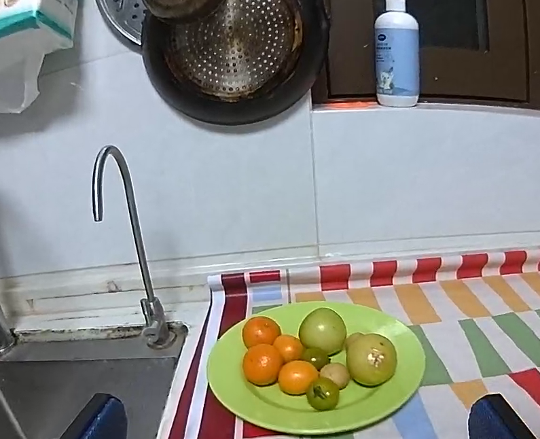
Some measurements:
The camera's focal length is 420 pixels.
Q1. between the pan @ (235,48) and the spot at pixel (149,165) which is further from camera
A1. the spot at pixel (149,165)

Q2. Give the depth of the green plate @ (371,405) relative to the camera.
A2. 32.8 cm

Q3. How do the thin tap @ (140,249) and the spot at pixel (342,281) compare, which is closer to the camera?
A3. the thin tap @ (140,249)

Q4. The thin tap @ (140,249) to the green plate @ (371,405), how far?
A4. 31.4 cm

